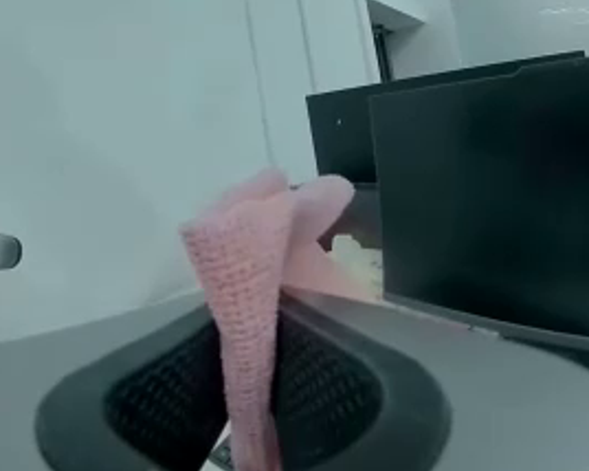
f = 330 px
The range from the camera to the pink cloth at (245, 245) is 8.2 centimeters.
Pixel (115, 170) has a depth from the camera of 73.7 centimeters.
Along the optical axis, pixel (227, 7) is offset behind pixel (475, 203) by 48.7 centimeters.
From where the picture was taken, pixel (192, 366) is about 8.6 centimeters away.
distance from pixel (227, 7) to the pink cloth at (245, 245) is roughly 110.7 centimeters
